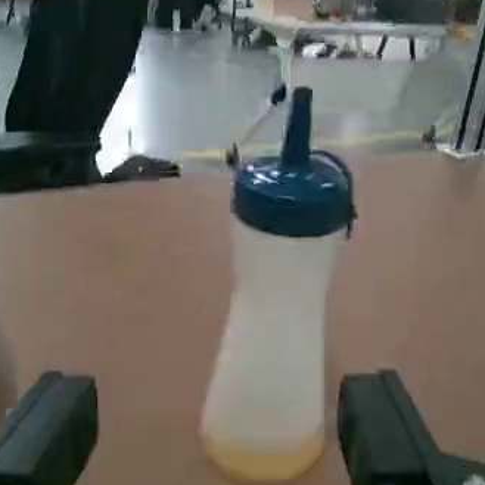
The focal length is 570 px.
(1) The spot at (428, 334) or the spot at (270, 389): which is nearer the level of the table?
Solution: spot at (428, 334)
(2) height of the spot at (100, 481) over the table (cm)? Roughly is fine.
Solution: 0
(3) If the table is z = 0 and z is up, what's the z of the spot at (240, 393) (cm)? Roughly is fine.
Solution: 4
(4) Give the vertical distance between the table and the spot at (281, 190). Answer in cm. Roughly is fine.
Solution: 16
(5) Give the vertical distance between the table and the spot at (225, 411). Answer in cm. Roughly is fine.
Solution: 3
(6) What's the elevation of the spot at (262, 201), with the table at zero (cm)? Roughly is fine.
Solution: 15
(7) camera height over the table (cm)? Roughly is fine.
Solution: 26
